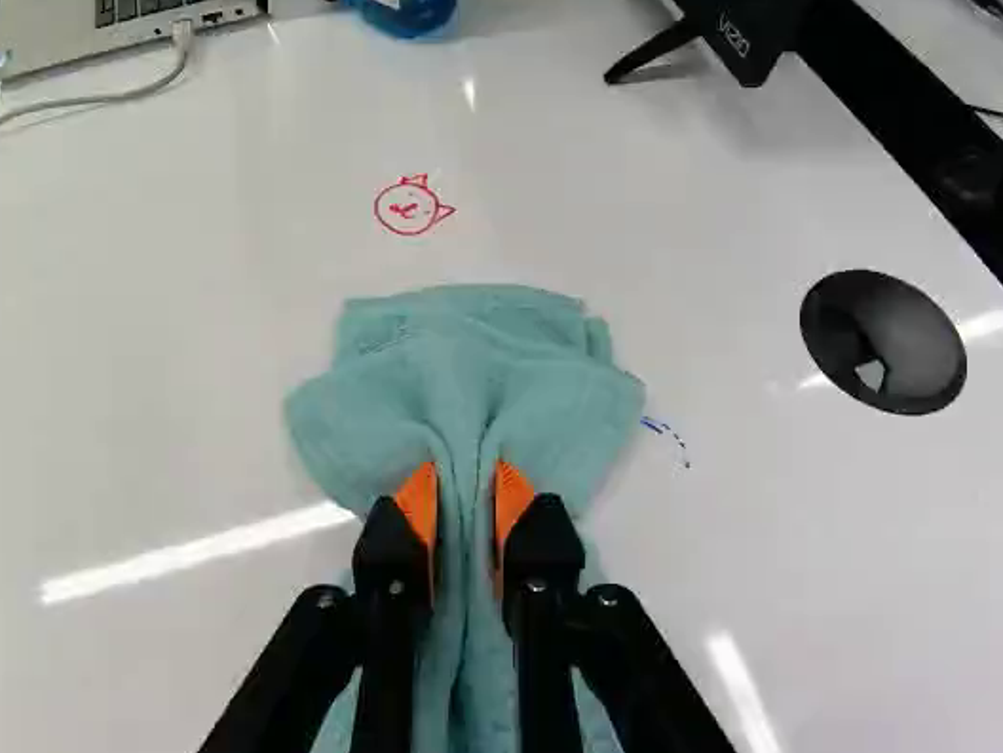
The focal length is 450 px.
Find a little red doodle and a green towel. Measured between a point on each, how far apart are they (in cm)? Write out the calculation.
Little red doodle: at (411, 206), depth ≈ 28.6 cm
Green towel: at (466, 377), depth ≈ 20.9 cm
Gap across the image ≈ 11.7 cm
Depth gap = 28.6 - 20.9 = 7.7 cm
Total distance = √(gap across the image² + depth gap²) = √(11.7² + 7.7²) = 14.0 cm
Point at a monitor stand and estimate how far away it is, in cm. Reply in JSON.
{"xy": [681, 33], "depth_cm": 30.1}
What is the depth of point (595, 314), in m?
0.255
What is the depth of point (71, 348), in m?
0.250
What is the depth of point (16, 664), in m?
0.192
